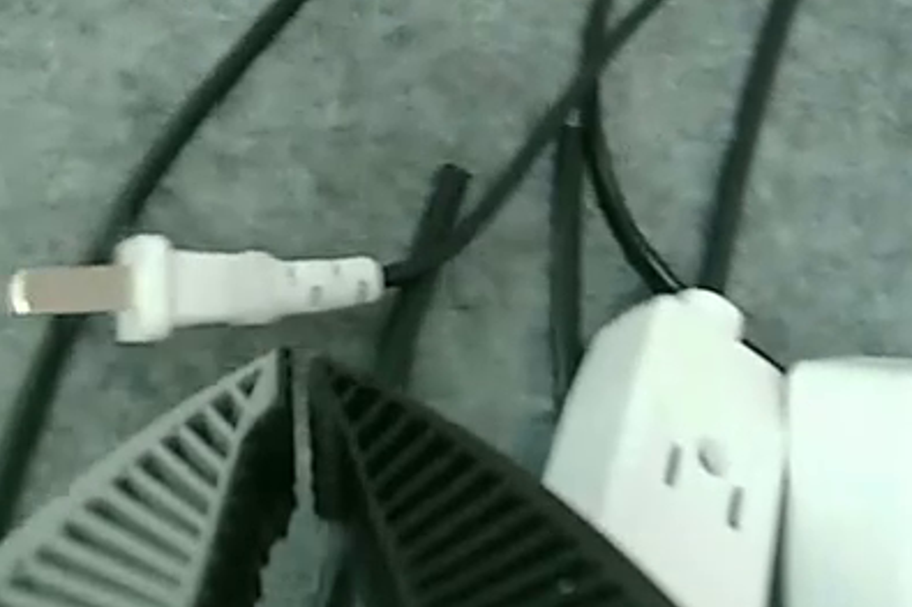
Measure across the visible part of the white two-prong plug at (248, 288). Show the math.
True size: about 5.6 cm
Opposite edges: (8, 288), (384, 288)
Size in the image = 384 - 8 = 376 px
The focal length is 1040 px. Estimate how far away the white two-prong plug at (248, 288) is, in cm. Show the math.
Distance = focal length * true size / size in the image = 1040 * 5.6 / 376 = 15.5 cm
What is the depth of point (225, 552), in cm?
9.4
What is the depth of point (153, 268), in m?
0.145
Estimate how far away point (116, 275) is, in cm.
14.6
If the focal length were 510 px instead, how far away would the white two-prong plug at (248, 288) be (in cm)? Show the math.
Distance = focal length * true size / size in the image = 510 * 5.6 / 376 = 7.6 cm
